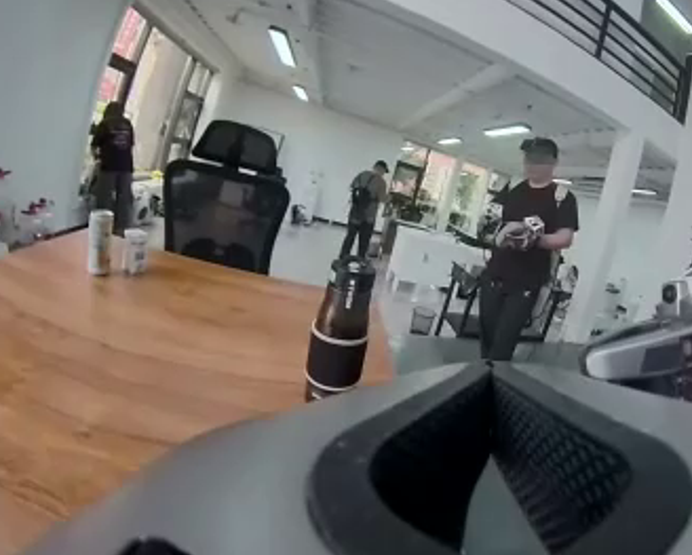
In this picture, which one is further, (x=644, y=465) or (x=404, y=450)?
(x=404, y=450)

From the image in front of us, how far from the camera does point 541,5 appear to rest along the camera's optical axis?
69.74 inches

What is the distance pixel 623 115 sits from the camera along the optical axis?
1.948 m

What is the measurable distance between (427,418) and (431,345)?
118.06 inches

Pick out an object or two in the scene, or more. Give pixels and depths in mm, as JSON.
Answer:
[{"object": "dark bottle", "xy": [340, 330], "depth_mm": 511}]

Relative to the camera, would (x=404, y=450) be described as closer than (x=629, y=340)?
Yes

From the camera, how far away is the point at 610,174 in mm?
2326

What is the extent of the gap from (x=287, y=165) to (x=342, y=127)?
4.243 feet

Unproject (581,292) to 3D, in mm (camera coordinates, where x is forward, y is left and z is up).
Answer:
(2655, -2299, -257)

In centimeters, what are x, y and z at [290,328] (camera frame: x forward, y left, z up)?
(82.8, 13.5, -12.1)

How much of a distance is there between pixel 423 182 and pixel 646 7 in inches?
178.24

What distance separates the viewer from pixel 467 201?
5.071 meters

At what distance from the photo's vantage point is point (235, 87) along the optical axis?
5.805 m

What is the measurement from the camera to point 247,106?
5.925 metres

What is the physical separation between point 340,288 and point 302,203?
626.3cm

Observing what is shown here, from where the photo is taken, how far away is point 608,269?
249.7cm

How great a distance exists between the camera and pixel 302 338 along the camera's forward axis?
793 millimetres
